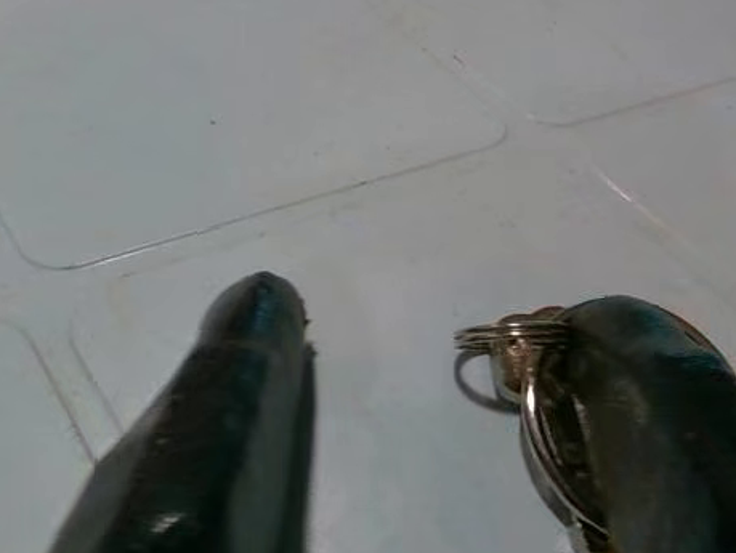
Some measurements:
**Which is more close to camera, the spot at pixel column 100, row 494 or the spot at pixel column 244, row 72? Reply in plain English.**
That's the spot at pixel column 100, row 494.

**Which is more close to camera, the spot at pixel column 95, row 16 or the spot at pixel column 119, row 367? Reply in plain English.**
That's the spot at pixel column 119, row 367.

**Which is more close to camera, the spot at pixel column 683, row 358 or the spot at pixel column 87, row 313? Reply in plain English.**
That's the spot at pixel column 683, row 358.

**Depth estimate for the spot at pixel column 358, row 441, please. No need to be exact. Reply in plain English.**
That's 10 cm.

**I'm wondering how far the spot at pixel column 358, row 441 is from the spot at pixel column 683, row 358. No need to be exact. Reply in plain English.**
About 5 cm, straight-line.

